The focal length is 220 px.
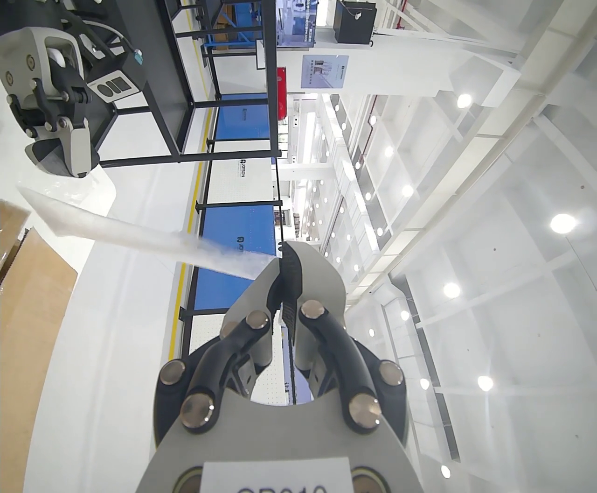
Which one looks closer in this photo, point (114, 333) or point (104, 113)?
point (104, 113)

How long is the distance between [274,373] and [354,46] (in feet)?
12.609

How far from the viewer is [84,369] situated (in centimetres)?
119.7

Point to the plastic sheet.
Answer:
(139, 235)

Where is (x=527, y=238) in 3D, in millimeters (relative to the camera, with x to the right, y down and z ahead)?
(3583, -185, 3022)

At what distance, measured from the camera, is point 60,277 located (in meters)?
0.292

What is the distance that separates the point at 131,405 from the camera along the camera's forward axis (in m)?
1.543

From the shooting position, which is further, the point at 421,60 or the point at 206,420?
the point at 421,60

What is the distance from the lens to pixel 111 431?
1340mm

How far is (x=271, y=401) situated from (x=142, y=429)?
3.286ft

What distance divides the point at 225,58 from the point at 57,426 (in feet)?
11.970

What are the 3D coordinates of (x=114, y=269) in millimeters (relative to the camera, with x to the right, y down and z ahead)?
(-1127, 126, 1483)

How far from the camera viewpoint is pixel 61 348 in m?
1.079

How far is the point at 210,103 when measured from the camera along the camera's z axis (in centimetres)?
85.4

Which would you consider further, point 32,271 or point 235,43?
point 235,43

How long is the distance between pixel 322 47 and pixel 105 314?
347.0 cm

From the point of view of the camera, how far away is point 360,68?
9.103 feet

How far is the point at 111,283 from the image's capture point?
144.4 centimetres
